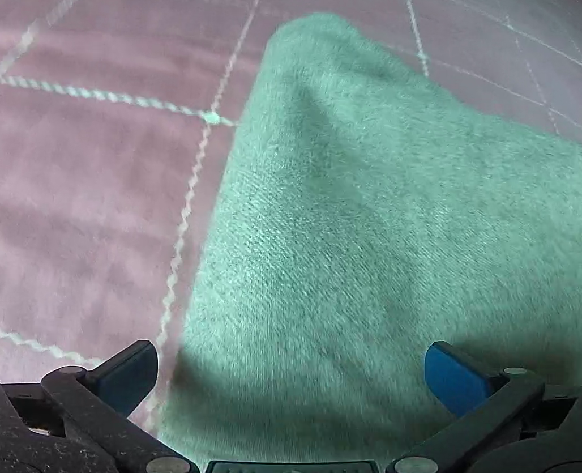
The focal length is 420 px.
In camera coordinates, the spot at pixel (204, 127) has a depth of 213 millimetres.
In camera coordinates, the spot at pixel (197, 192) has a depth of 190 millimetres.
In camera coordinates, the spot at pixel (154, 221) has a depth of 176 millimetres.
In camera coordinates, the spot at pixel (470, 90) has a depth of 313 millimetres.
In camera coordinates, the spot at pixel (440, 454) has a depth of 65 millimetres.
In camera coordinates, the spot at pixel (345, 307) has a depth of 169 millimetres.
